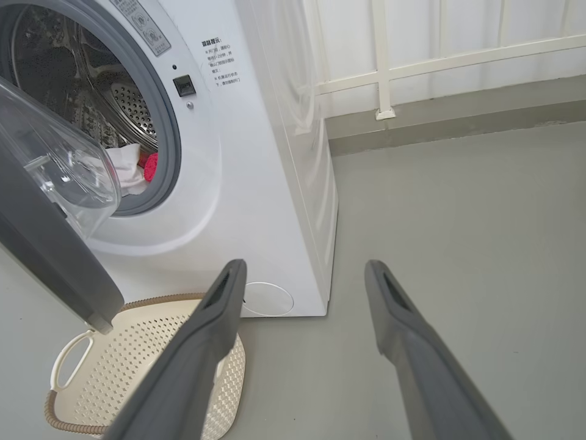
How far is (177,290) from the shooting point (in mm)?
607

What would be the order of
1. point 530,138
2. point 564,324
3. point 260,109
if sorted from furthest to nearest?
point 530,138 → point 564,324 → point 260,109

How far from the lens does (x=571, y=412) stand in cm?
38.3

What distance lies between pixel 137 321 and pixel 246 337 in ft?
0.732

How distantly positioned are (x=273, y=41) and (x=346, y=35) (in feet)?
2.955

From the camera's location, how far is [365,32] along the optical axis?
1144 millimetres

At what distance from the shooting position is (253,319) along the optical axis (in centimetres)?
65.5

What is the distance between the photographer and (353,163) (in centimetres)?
115.6

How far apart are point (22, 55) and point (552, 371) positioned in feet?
3.290

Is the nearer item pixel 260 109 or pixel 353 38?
pixel 260 109

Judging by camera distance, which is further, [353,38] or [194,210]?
[353,38]

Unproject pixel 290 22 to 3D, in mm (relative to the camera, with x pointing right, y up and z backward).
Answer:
(-5, 324, -518)

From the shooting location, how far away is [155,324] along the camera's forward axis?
603 mm

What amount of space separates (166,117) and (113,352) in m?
0.471

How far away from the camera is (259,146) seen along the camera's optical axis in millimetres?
391

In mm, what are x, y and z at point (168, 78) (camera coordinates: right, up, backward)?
(-153, 171, -379)

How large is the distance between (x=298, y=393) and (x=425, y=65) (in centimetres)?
119.2

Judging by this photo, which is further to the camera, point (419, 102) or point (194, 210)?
point (419, 102)

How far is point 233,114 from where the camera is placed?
0.373m

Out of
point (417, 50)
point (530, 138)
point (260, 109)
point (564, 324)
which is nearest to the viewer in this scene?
point (260, 109)

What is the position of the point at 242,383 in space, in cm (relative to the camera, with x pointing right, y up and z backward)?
(-9.2, -28.9, -51.0)

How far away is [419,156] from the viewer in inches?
42.34

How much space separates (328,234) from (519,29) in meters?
1.040
